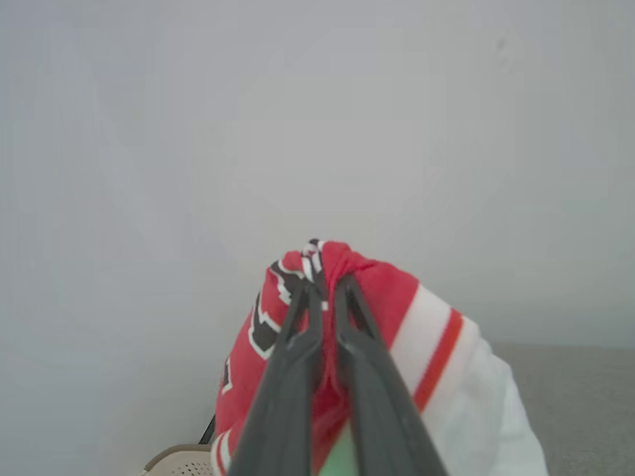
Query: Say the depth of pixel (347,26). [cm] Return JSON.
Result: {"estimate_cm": 40.4}
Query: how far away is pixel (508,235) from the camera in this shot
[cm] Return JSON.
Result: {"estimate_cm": 48.4}
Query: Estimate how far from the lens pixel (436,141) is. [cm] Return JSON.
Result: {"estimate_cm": 44.4}
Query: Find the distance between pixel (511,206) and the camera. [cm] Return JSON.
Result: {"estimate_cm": 46.3}
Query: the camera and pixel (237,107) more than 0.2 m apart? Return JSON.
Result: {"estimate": true}
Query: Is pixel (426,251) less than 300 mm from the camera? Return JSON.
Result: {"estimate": false}
